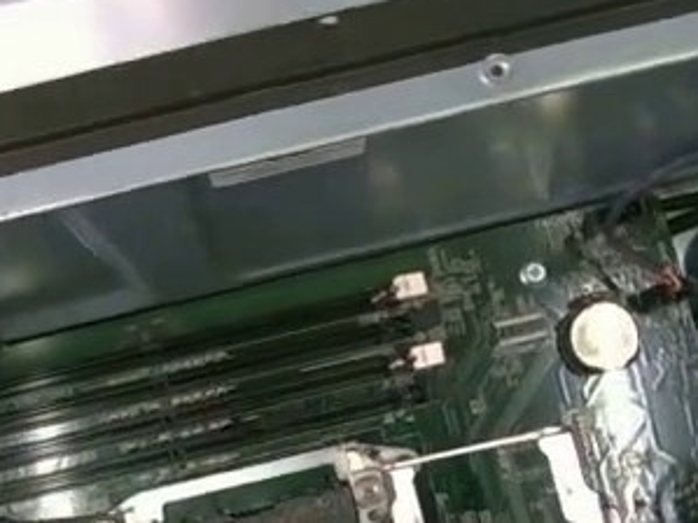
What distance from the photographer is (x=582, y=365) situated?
281 mm

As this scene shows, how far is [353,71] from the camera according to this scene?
0.456 feet

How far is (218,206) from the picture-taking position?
194 mm

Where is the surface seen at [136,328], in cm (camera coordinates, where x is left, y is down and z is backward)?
(6.4, 2.0, -27.7)

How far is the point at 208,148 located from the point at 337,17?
0.088 feet

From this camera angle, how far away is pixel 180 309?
279mm

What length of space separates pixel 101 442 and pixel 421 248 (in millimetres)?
113

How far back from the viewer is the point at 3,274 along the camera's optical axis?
21.1cm

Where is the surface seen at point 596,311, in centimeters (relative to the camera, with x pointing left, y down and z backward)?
(-7.3, 1.5, -28.2)

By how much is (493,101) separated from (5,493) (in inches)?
7.79

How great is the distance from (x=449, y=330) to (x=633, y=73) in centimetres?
14.9

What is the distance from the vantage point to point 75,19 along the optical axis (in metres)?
0.319

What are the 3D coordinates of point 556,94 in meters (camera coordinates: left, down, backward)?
(-0.031, -0.024, -0.145)

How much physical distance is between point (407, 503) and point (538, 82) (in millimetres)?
158

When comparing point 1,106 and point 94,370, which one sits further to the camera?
point 94,370

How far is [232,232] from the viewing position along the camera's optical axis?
21.9 centimetres

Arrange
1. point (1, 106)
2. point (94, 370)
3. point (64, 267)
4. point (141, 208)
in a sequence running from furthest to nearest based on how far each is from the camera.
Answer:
point (94, 370), point (64, 267), point (141, 208), point (1, 106)

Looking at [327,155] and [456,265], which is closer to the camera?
[327,155]

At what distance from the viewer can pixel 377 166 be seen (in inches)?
7.85

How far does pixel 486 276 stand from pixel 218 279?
8.2 cm

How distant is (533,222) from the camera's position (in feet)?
0.957

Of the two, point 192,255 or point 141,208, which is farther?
point 192,255

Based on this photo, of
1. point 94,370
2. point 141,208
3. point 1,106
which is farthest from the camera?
point 94,370
